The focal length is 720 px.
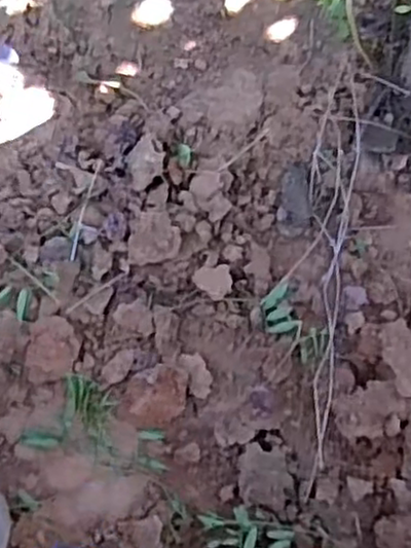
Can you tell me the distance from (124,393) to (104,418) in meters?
0.02

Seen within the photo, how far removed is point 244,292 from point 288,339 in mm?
47

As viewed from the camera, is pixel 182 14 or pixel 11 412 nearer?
pixel 11 412

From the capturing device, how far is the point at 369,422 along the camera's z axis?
20.48 inches

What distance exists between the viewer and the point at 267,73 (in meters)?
0.58

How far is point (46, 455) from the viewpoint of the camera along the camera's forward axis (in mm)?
537

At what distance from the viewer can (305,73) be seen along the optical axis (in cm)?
58.1

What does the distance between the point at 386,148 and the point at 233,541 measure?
0.31 meters

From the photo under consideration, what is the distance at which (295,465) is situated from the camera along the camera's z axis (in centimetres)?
53.9

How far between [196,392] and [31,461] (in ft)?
0.43

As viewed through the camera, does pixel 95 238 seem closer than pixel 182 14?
Yes

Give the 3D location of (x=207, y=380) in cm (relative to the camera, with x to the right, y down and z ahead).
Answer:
(0.1, 7.7, 53.8)

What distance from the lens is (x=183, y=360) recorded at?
54.0 cm

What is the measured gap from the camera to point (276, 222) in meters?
0.57

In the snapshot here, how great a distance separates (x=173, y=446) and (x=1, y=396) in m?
0.13

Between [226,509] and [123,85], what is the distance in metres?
0.34

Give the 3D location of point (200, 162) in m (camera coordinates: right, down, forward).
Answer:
(-0.004, -0.088, 0.567)

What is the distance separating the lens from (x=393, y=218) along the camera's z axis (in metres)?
0.57

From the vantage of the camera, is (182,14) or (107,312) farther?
(182,14)

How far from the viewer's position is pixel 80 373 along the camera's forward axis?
53.9 cm

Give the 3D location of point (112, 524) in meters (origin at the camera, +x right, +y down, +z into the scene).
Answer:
(-0.067, 0.178, 0.532)
